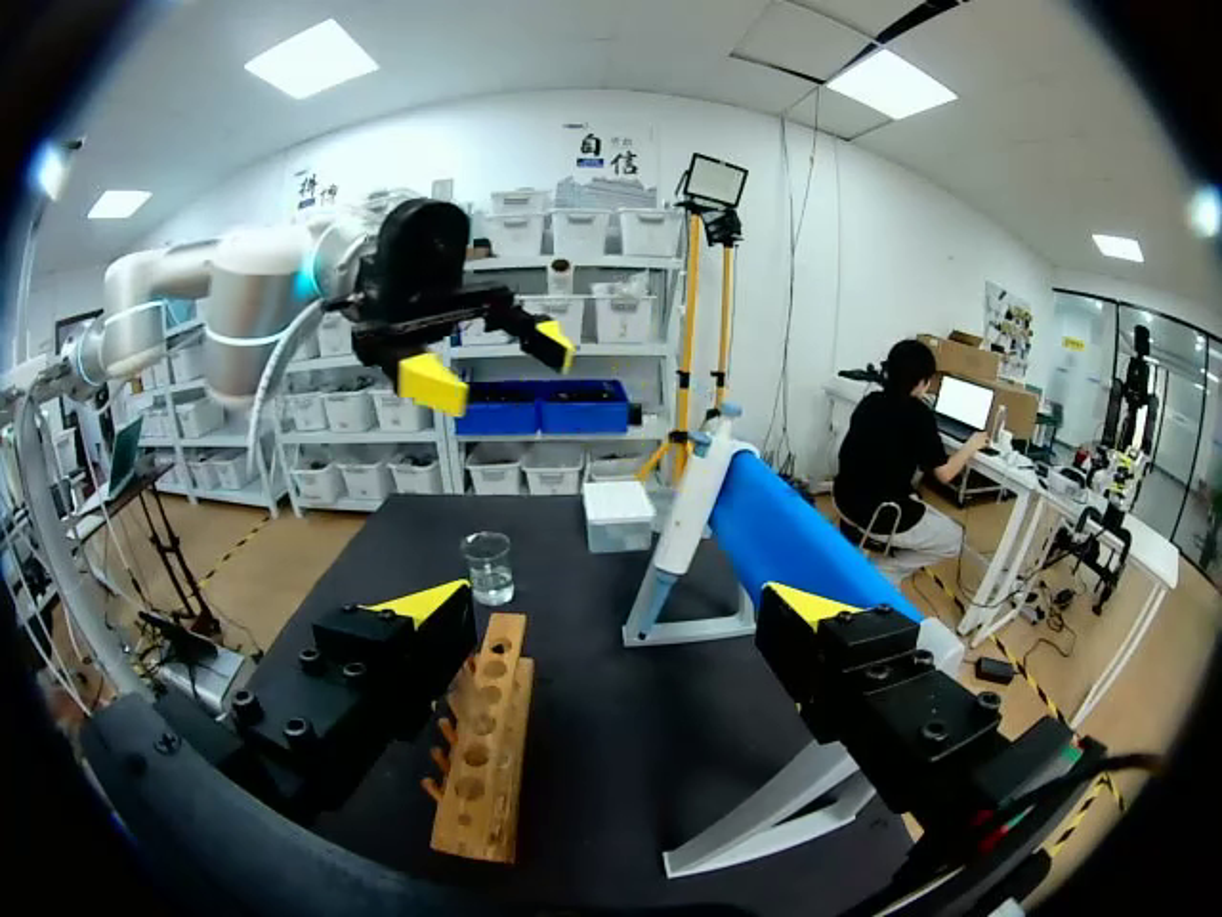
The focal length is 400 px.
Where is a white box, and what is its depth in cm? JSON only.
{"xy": [617, 507], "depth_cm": 64.0}
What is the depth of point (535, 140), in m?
1.877
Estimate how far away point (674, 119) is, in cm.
189.4
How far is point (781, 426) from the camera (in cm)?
262.3
